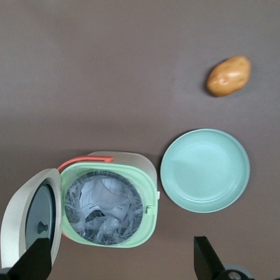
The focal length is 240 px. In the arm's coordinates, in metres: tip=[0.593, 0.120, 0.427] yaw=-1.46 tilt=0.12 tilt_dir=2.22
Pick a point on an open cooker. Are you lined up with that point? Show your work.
Open cooker: at (109, 202)
Going straight down, the gripper lands at: (155, 139)
Error right in the image: about -0.070 m
Error up in the image: about -0.082 m
Image right, in the arm's axes = (cos(yaw), sin(yaw)) = (cos(-1.46), sin(-1.46)) = (0.111, -0.994)
Image up, in the arm's axes = (-sin(yaw), cos(yaw)) = (0.994, 0.111)
Move = error right * image right + error up * image up = -0.070 * (0.111, -0.994) + (-0.082) * (0.994, 0.111) = (-0.089, 0.060) m
New position = tip + move = (0.593, 0.120) + (-0.089, 0.060) = (0.504, 0.180) m
Length of the move = sqrt((-0.089)^2 + 0.060^2) = 0.107 m
Lined up (within 0.02 m)? 0.107 >= 0.02, so no
